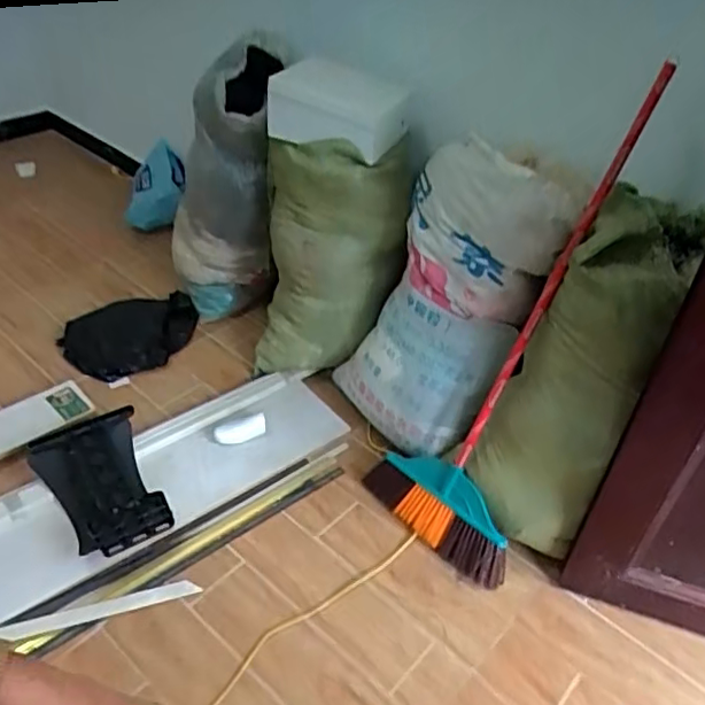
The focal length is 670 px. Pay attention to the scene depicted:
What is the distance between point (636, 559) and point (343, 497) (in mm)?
662

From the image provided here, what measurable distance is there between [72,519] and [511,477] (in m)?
0.965

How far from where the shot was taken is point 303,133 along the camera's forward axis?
1631 mm

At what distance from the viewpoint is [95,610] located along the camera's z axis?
1335 mm

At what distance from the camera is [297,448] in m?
1.704

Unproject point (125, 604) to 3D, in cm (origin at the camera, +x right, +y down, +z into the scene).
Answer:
(-46.2, 51.4, 135.7)

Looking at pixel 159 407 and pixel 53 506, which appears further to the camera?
pixel 159 407

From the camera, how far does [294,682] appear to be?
1268 mm

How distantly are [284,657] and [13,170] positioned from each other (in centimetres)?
205.1

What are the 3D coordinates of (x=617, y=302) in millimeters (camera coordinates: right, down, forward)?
(526, -99, 1322)

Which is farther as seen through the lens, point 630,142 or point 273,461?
point 273,461

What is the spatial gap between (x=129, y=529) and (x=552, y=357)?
969 mm

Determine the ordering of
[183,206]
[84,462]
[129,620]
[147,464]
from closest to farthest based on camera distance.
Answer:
[129,620] → [84,462] → [147,464] → [183,206]

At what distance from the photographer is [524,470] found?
1.491m

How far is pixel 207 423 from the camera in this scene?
174.3cm

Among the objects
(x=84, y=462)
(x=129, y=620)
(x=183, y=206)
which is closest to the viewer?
(x=129, y=620)

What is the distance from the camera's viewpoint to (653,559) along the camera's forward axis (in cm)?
137.5

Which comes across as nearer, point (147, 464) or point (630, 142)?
point (630, 142)

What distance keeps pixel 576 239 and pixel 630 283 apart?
15.9 cm

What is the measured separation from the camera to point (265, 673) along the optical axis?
1278mm

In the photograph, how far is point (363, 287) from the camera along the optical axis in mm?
1849

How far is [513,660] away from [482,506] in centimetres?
31.7

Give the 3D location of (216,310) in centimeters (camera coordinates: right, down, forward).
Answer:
(-42.3, -13.0, 206.6)
